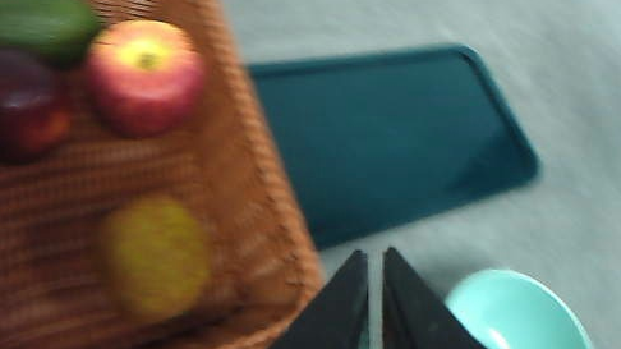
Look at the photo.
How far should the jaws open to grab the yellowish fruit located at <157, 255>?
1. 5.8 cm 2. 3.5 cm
1
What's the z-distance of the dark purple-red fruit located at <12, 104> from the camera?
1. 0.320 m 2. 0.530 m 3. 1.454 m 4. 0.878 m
1
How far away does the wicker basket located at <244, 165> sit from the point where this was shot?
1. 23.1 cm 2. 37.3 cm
2
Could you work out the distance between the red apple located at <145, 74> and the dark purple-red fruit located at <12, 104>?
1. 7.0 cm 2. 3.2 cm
1
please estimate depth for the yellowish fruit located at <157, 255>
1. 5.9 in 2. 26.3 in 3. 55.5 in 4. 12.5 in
4
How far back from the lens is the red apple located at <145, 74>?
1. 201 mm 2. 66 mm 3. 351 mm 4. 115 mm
3
